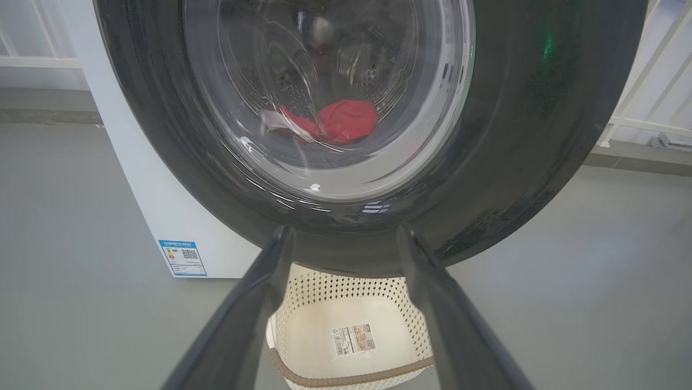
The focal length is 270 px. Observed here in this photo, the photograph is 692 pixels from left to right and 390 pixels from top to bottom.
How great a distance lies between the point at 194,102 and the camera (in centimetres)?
33.1

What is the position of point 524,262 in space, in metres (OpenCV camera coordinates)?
(0.520, 0.154, 0.761)

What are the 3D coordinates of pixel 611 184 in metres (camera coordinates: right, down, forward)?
(1.282, -0.125, 1.228)

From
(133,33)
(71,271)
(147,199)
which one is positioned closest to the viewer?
(133,33)

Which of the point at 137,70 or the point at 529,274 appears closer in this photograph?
the point at 137,70

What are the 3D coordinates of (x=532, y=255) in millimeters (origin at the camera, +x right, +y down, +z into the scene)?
(563, 137, 790)

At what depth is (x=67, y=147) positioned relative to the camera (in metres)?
0.953

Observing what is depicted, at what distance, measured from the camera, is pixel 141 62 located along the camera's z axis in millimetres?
289

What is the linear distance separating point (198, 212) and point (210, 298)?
220mm

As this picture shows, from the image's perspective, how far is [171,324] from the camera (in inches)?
20.32

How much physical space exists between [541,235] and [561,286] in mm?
216

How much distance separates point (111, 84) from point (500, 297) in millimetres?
855

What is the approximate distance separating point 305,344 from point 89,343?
40.2cm

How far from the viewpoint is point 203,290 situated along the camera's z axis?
580 millimetres

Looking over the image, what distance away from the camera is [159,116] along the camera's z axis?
1.072 feet

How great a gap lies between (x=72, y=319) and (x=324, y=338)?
502 millimetres

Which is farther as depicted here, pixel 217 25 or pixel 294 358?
pixel 294 358

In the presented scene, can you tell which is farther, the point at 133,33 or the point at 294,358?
the point at 294,358

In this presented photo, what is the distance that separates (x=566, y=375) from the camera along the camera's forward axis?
1.703 ft

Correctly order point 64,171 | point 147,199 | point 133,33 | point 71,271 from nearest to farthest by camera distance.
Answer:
point 133,33, point 147,199, point 71,271, point 64,171

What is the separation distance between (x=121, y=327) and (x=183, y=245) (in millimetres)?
200

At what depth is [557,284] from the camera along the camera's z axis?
2.327 ft

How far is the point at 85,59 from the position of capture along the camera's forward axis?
305 millimetres
